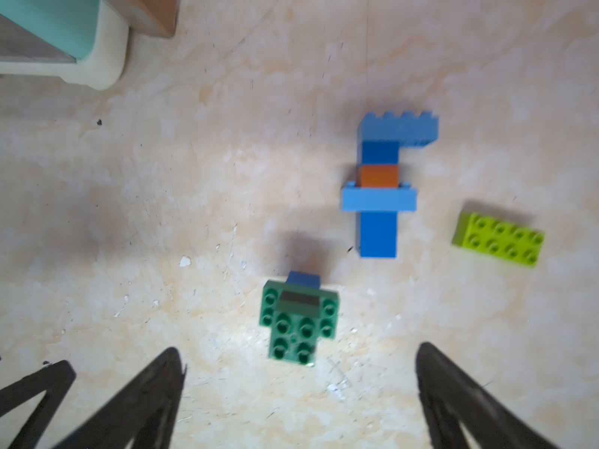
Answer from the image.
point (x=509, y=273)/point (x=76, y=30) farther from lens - point (x=509, y=273)
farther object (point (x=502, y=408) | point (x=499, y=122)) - point (x=499, y=122)
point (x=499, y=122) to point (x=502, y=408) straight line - 0.256 m
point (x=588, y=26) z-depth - 0.225 m
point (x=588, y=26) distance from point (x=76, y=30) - 0.454 m
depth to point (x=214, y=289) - 0.273 m
